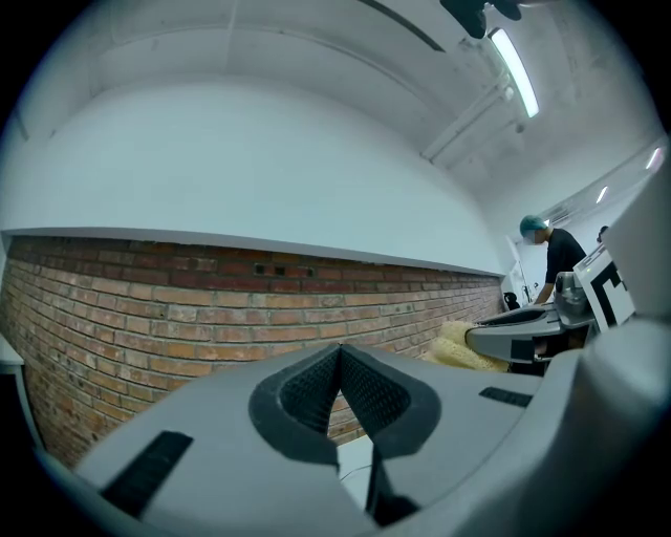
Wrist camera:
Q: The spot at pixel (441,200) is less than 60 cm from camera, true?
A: no
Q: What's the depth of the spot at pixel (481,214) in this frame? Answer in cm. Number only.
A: 210.6
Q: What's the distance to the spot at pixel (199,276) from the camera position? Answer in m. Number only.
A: 0.439
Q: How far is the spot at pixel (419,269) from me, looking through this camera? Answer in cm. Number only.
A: 95.4
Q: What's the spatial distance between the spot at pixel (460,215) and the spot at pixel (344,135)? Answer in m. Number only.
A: 1.388
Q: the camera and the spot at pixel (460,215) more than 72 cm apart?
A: yes
